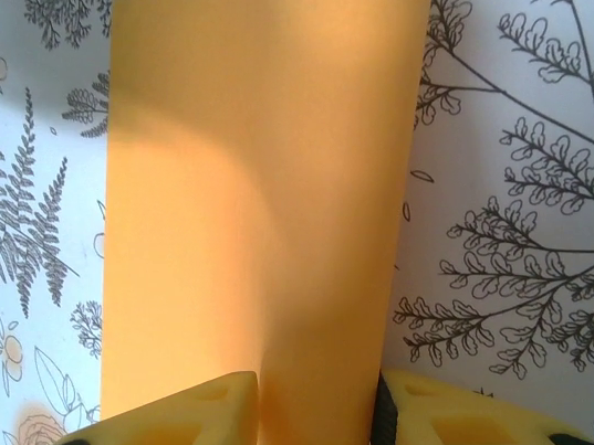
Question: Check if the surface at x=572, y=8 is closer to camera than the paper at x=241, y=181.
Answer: Yes.

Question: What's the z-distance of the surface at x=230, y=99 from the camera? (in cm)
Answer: 10.1 centimeters.

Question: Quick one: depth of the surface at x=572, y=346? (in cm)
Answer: 7.8 centimeters.

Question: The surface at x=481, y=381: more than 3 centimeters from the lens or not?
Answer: Yes.

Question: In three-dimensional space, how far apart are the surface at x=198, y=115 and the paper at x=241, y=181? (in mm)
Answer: 21 millimeters.

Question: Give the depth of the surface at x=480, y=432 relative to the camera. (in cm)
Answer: 7.0 centimeters.

